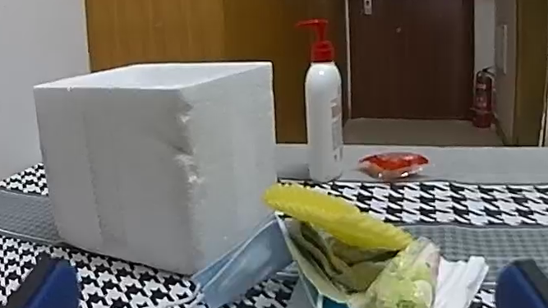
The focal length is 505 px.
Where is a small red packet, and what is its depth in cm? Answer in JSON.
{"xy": [392, 162], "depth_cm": 61.5}
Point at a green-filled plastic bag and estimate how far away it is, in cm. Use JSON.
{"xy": [399, 294], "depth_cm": 30.5}
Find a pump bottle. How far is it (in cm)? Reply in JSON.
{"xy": [323, 113], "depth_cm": 60.6}
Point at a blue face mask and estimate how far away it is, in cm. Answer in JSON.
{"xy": [243, 269], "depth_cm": 36.5}
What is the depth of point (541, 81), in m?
2.709
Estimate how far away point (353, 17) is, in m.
4.070
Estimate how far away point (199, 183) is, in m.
0.397
